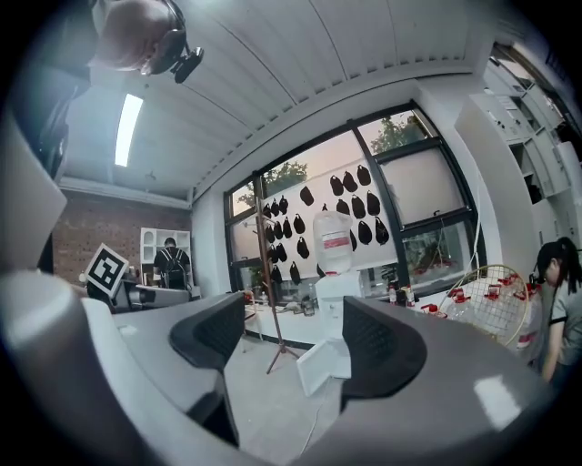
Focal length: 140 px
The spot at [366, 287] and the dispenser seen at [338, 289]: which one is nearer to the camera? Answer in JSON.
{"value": "dispenser seen at [338, 289]"}
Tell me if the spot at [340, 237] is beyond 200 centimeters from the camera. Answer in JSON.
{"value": false}
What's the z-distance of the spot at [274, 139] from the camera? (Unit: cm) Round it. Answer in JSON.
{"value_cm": 167}
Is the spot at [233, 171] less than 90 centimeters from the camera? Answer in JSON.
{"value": false}
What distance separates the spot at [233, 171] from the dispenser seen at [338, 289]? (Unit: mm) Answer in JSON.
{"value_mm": 2325}
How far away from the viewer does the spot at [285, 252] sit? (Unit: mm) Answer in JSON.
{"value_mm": 1849}
